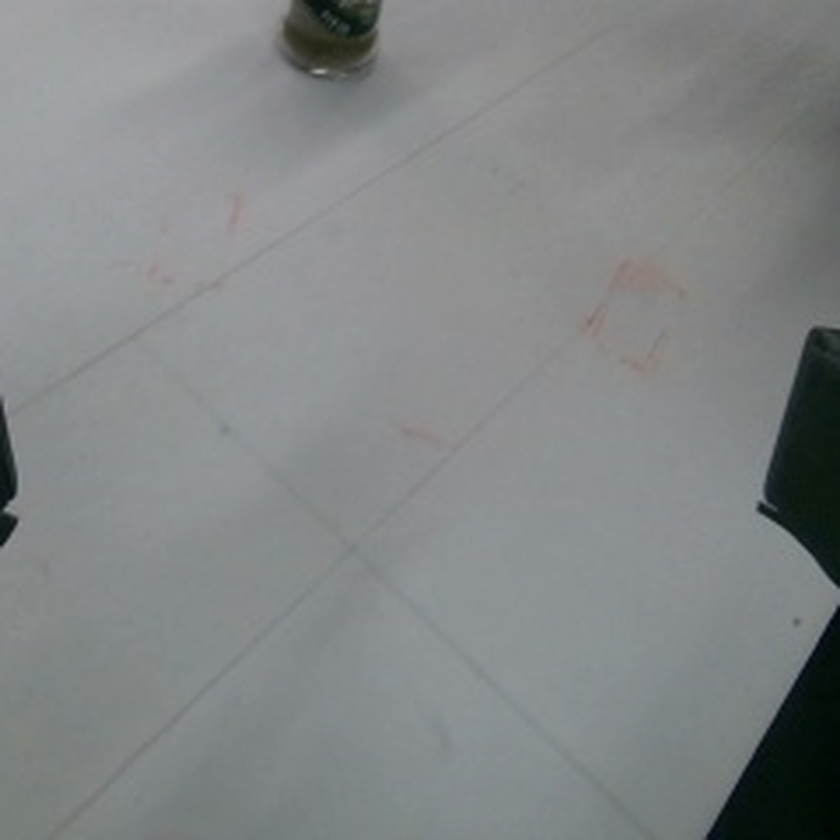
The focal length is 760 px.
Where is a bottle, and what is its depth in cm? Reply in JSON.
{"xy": [334, 54], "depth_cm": 30.0}
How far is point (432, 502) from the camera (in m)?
0.21
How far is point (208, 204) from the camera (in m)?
0.26
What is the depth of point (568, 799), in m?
0.18
